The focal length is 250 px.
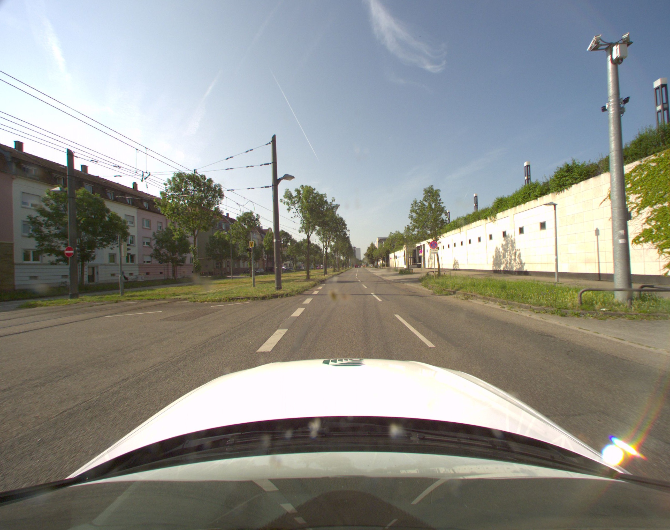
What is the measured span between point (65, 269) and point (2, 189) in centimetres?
984

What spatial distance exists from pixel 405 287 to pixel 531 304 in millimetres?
9790

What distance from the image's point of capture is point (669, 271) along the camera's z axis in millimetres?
10953

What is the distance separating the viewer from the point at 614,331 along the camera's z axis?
17.7ft

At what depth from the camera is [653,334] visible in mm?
5085

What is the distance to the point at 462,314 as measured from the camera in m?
7.87

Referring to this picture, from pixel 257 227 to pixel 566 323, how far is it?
122 ft

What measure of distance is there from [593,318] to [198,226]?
89.6 feet

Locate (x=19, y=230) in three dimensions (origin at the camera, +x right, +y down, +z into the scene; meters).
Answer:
(-34.71, -3.56, 27.20)

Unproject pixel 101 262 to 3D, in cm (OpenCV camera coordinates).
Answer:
(-3363, -21, 3546)

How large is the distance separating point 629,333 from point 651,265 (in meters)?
10.6

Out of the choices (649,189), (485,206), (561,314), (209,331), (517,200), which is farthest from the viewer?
(485,206)

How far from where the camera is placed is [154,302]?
1176 cm

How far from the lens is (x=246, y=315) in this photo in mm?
8232

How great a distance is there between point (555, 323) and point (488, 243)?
22432 mm

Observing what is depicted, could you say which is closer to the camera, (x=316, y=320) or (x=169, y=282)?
(x=316, y=320)

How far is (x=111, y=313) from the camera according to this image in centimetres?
881

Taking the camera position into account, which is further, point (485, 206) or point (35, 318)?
point (485, 206)

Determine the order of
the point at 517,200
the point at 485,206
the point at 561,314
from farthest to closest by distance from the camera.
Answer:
the point at 485,206, the point at 517,200, the point at 561,314

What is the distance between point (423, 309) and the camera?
881 centimetres

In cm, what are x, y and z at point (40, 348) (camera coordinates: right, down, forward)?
(-590, 165, 495)

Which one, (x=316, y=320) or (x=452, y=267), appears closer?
(x=316, y=320)

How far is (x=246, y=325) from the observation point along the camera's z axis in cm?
674
